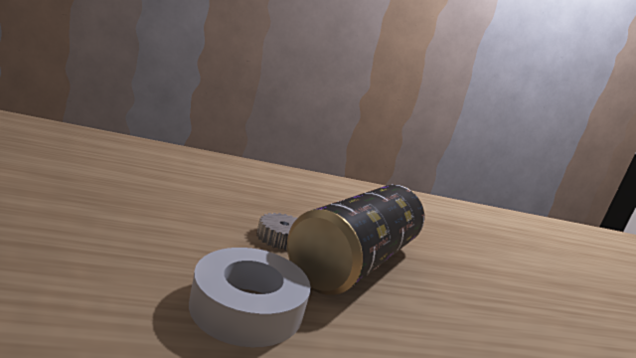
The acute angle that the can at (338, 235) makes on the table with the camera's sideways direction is 57°.
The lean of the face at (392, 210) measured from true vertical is 57°.
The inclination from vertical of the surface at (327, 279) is 0°.
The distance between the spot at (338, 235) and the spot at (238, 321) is 74 mm.
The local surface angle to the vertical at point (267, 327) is 0°.
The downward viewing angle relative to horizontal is 15°.
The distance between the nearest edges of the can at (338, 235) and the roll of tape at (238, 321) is 10 mm.
